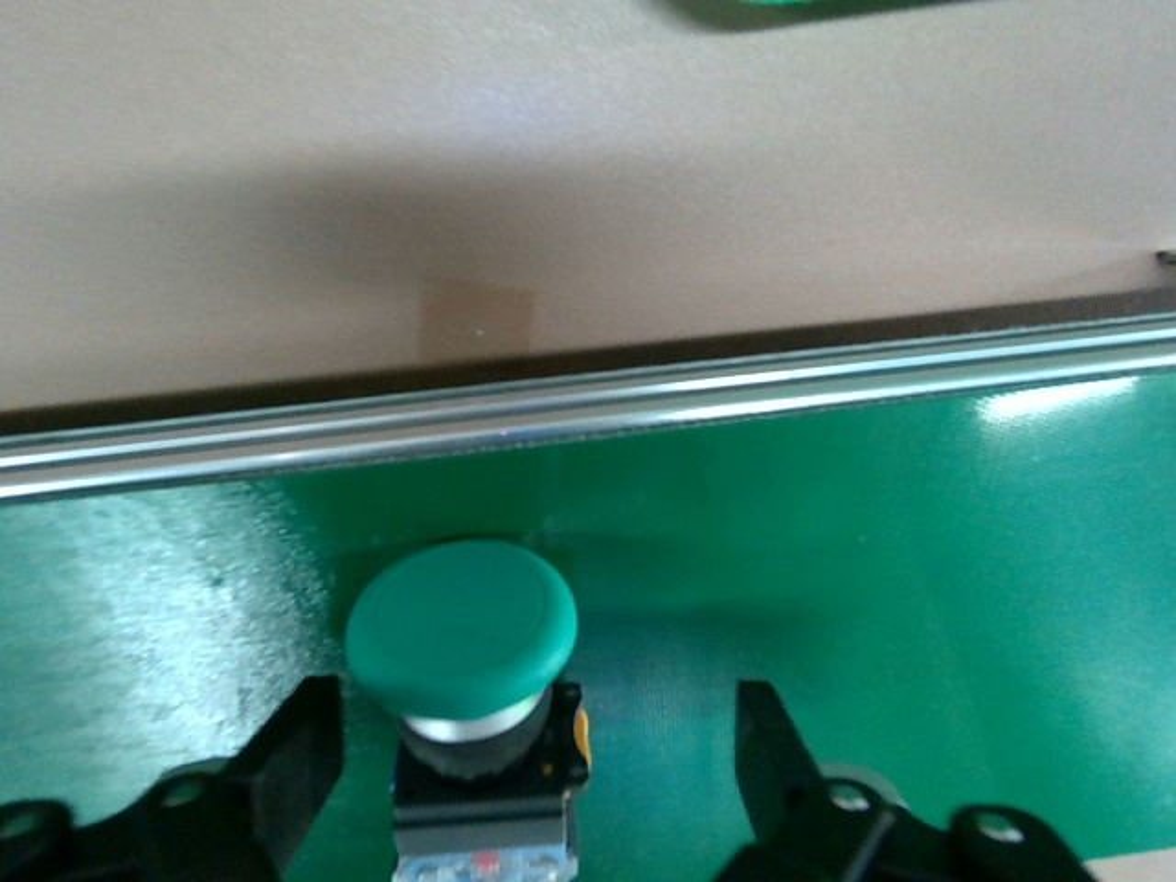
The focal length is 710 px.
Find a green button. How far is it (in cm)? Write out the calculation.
Location: (463, 644)
Opposite edges: (346, 631), (577, 631)
Span in pixels = 577 - 346 = 231 px
Actual span ≈ 4.2 cm
Distance = focal length · actual span / span in pixels = 710 · 4.2 / 231 = 12.9 cm
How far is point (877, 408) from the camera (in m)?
0.133
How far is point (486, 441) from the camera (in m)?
0.128
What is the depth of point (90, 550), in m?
0.130
